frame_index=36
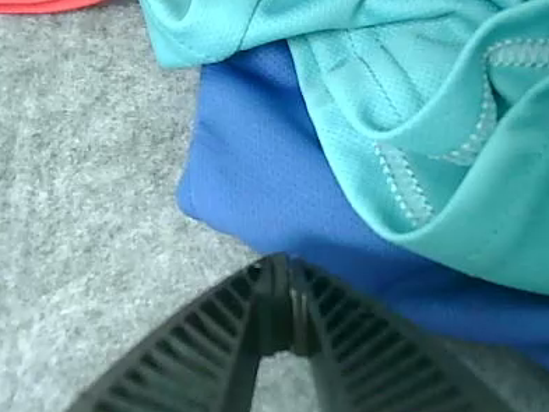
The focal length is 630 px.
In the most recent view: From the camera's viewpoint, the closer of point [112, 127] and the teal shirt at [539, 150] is the teal shirt at [539, 150].
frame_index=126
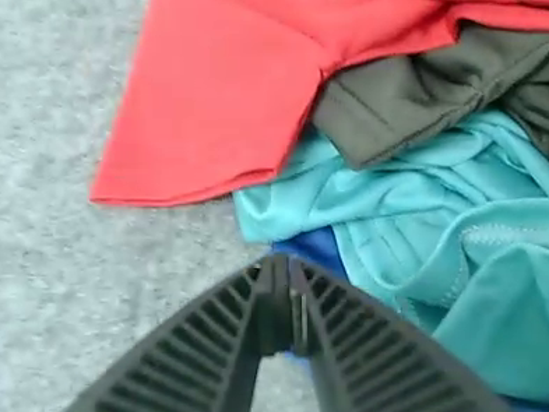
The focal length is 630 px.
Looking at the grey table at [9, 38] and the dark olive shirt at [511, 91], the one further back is the grey table.
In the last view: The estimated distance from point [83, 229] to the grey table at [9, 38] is 5in.
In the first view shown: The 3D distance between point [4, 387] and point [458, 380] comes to 5in.
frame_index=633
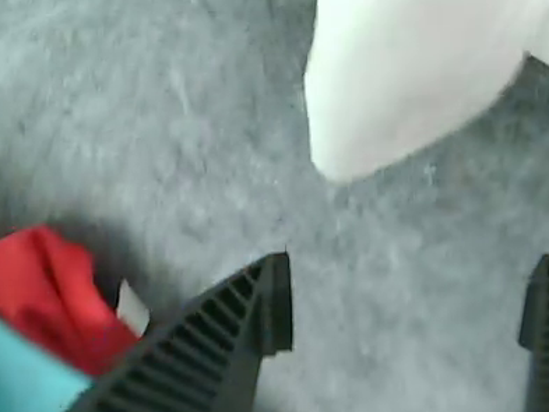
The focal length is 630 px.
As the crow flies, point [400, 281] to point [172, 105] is 3in.
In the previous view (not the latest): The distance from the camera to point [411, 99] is 8in.
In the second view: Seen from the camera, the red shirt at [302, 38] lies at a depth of 9in.
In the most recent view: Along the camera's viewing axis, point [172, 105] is 8in out.
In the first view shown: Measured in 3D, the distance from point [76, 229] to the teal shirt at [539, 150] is 5in.
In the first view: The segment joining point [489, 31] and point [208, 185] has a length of 3in.
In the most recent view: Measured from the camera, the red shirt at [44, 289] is 7in away.
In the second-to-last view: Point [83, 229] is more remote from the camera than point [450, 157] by 2in.
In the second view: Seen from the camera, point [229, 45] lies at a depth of 10in.
